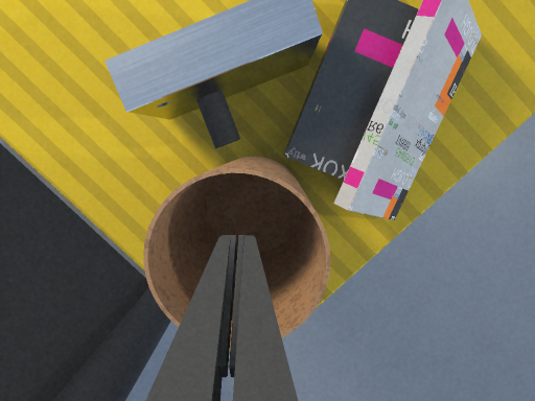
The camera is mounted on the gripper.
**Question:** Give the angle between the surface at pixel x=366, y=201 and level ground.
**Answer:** roughly 49 deg

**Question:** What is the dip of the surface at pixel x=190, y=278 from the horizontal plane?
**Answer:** roughly 90 deg

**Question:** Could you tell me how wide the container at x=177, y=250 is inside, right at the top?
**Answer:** roughly 8.0 centimeters

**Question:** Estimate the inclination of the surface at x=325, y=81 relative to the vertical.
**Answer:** roughly 90 deg

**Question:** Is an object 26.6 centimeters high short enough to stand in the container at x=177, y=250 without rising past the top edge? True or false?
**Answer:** false

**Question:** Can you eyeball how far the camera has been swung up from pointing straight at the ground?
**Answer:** roughly 10 deg

